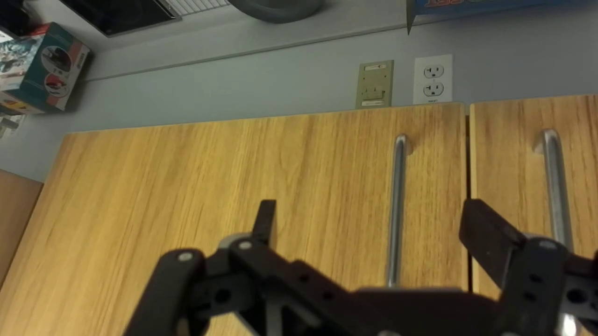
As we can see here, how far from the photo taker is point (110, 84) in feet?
3.610

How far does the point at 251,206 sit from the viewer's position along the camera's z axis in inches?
10.57

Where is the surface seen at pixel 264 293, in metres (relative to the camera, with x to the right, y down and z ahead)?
(-0.010, 0.036, 0.097)

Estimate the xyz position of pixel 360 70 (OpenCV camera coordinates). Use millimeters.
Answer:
(126, -205, 718)

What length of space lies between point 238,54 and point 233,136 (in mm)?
662

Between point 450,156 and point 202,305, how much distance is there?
17.8cm

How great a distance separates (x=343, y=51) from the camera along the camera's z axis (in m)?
0.764

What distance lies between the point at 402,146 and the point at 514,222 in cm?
7.6

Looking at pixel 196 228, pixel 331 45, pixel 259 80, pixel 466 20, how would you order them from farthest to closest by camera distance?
pixel 259 80, pixel 331 45, pixel 466 20, pixel 196 228

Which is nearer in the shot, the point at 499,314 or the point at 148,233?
the point at 499,314

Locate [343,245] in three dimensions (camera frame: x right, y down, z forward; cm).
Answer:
(2.9, 5.1, 22.7)

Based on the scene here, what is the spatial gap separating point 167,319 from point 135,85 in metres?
1.109

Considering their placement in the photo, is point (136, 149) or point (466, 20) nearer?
point (136, 149)

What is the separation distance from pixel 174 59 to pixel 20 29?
489 mm

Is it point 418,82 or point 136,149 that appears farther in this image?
point 418,82

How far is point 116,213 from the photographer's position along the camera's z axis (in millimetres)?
334

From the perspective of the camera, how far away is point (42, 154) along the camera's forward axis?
1121 millimetres

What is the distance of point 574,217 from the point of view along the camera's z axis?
0.614ft

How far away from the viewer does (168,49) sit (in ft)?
3.393

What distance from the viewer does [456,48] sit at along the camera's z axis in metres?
0.648

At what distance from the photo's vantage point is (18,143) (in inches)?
47.46

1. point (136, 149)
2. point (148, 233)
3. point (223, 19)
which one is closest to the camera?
point (148, 233)

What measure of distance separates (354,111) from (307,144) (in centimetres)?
4.4
